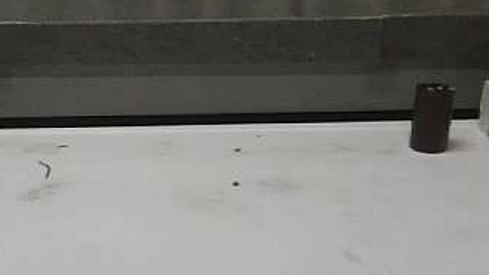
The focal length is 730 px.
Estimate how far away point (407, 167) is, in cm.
57.2
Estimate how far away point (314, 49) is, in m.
0.622
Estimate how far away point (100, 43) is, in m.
0.621
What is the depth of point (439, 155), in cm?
58.7
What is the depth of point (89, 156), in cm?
60.3
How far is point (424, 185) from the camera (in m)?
0.546
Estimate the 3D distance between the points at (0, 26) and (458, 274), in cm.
41.4
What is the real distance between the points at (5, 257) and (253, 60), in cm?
28.6
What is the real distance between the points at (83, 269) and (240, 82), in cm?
27.7
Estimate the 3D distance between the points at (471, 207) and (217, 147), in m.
0.211
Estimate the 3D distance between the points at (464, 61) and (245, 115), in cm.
19.6
